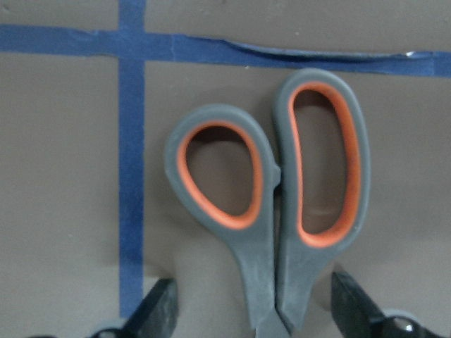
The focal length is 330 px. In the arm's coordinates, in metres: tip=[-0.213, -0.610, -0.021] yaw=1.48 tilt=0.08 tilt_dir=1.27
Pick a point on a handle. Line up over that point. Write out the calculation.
Handle: at (306, 251)
Going straight down, the gripper lands at: (251, 287)
Gap right in the picture ~ 0.019 m
Gap up in the picture ~ 0.027 m
Picture right, in the arm's axes = (cos(yaw), sin(yaw)) = (cos(1.48), sin(1.48)) = (0.091, 0.996)
Picture up, in the arm's axes = (-sin(yaw), cos(yaw)) = (-0.996, 0.091)
Move = gap right * picture right + gap up * picture up = 0.019 * (0.091, 0.996) + 0.027 * (-0.996, 0.091) = (-0.025, 0.021) m
Goal = tip + move = (-0.213, -0.610) + (-0.025, 0.021) = (-0.238, -0.589) m
Distance to move = sqrt((-0.025)**2 + 0.021**2) = 0.033 m
Lined up to begin with (within 0.02 m)? 0.033 >= 0.02, so no
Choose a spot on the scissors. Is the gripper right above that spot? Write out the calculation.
Scissors: at (276, 304)
Going straight down, the gripper lands at: (251, 287)
Gap right in the picture ~ 0.007 m
Gap up in the picture ~ 0.003 m
Picture right, in the arm's axes = (cos(yaw), sin(yaw)) = (cos(1.48), sin(1.48)) = (0.091, 0.996)
Picture up, in the arm's axes = (-sin(yaw), cos(yaw)) = (-0.996, 0.091)
Move = gap right * picture right + gap up * picture up = 0.007 * (0.091, 0.996) + 0.003 * (-0.996, 0.091) = (-0.002, 0.007) m
Goal = tip + move = (-0.213, -0.610) + (-0.002, 0.007) = (-0.215, -0.603) m
Distance to move = sqrt((-0.002)**2 + 0.007**2) = 0.007 m
Lined up (within 0.02 m)? 0.007 < 0.02, so yes
